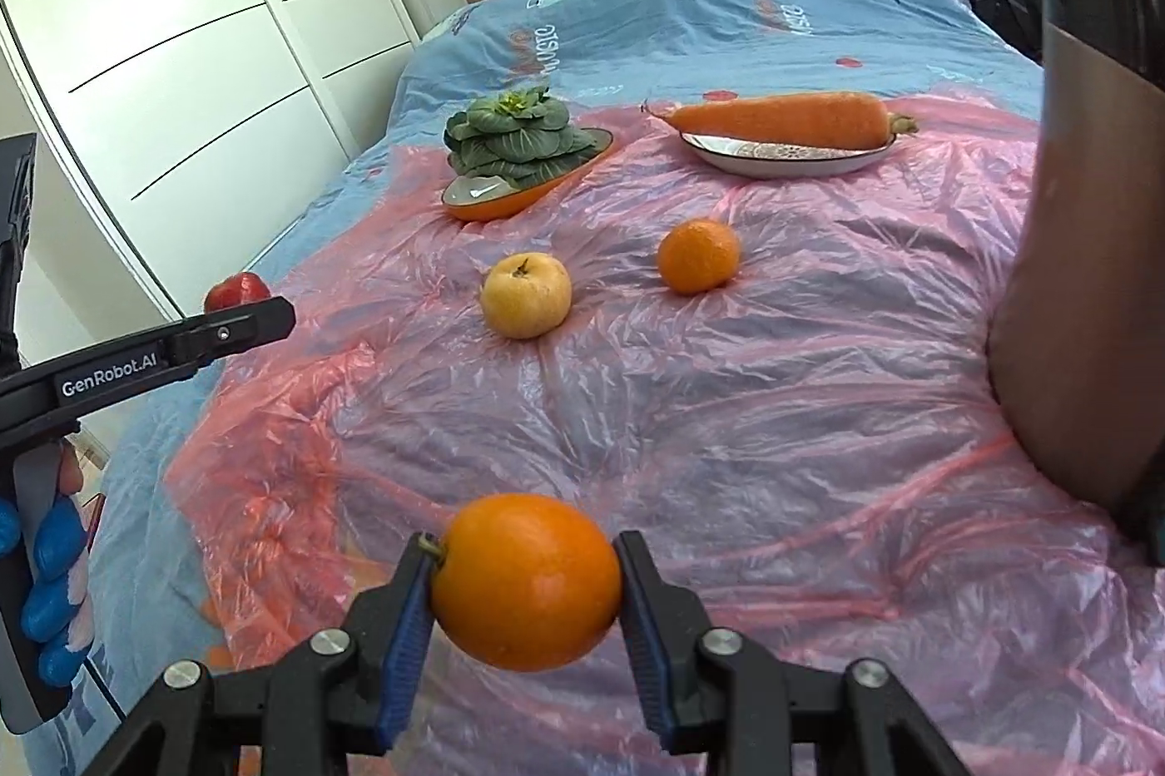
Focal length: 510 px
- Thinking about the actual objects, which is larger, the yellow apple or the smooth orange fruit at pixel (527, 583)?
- The yellow apple
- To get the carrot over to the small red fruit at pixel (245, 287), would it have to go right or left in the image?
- Left
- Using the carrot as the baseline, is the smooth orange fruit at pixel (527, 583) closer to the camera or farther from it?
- Closer
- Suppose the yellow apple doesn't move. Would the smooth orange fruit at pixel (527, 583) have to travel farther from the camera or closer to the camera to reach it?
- Farther
